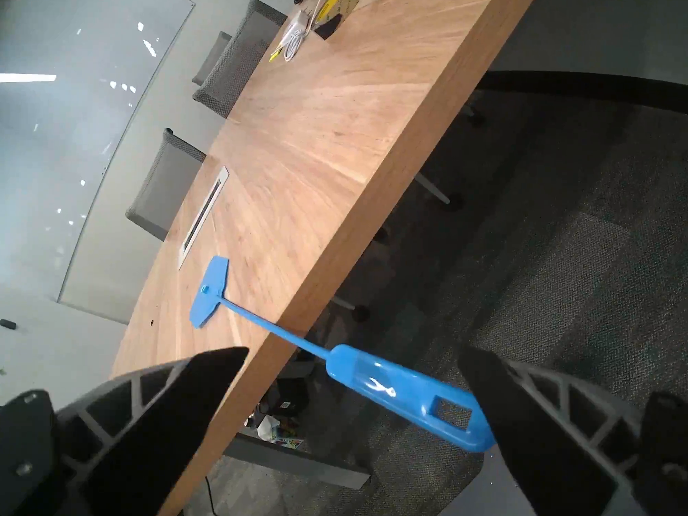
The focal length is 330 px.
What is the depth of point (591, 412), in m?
0.065
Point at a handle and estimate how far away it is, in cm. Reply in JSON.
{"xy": [405, 391], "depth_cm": 15.5}
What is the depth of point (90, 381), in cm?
221.9
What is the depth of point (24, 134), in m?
2.121
